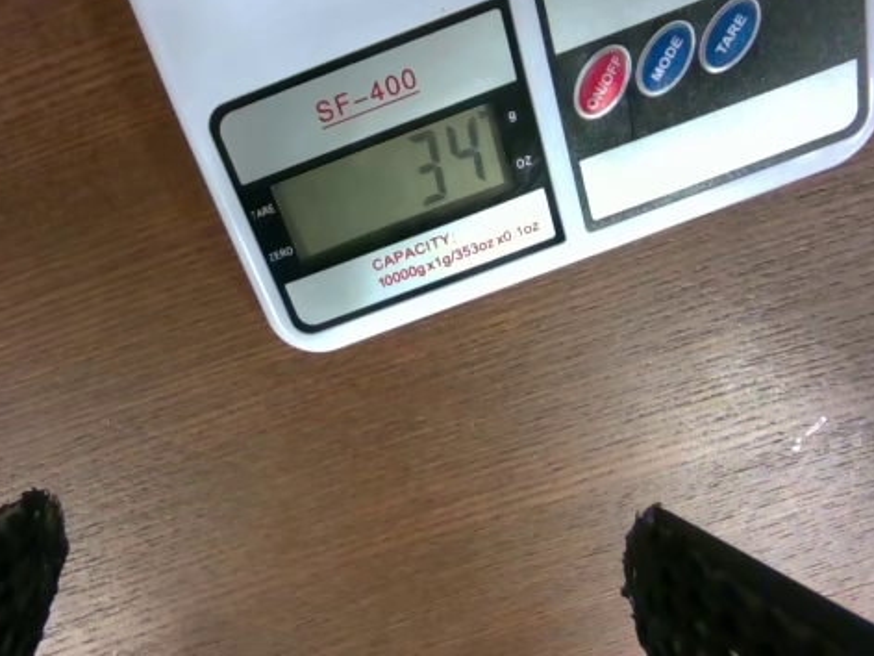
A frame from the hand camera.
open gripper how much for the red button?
It's about 0.011 m across.
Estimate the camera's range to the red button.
Around 0.133 m.
